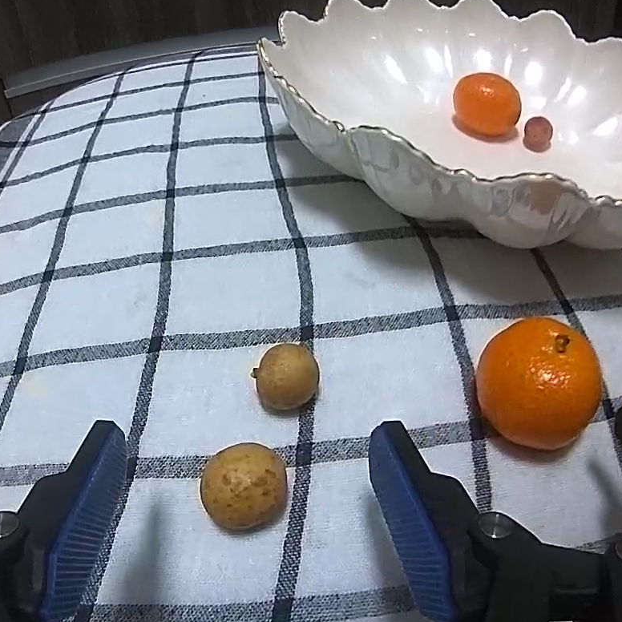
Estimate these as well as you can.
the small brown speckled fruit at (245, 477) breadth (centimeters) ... 2.6
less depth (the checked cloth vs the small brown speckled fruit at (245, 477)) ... small brown speckled fruit
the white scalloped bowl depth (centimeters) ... 31.6
